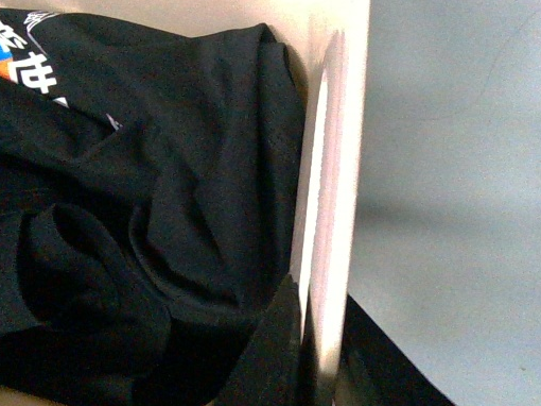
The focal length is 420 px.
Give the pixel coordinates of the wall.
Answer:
(343, 90)

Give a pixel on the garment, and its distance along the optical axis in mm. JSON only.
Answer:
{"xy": [117, 229], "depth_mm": 265}

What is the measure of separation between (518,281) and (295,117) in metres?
0.21

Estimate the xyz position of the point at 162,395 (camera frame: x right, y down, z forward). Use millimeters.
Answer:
(-58, 104, 229)

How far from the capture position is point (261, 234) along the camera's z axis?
21.3cm

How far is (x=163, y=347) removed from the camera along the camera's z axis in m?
0.24

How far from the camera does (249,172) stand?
8.18 inches

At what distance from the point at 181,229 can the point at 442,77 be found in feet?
0.72

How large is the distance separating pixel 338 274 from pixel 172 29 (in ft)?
0.74

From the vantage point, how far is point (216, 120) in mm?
228

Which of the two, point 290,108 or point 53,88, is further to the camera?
point 53,88

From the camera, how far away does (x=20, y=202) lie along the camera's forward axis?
0.25m

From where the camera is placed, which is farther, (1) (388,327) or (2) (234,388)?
(1) (388,327)

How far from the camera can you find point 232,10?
0.746 feet

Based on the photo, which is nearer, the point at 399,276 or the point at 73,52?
the point at 73,52

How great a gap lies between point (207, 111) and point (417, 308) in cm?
20.2

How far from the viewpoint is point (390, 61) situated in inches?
12.25

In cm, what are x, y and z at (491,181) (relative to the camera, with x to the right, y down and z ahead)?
(15.9, -1.6, 30.4)

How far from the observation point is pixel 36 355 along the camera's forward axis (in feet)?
0.80
